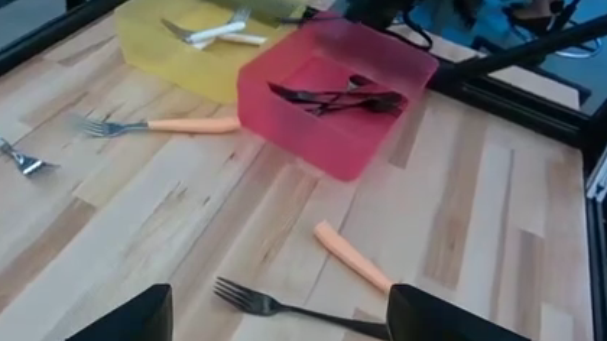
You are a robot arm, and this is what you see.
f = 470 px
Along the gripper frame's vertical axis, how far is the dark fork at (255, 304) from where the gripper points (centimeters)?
16 down
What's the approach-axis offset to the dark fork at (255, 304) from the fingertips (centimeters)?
28
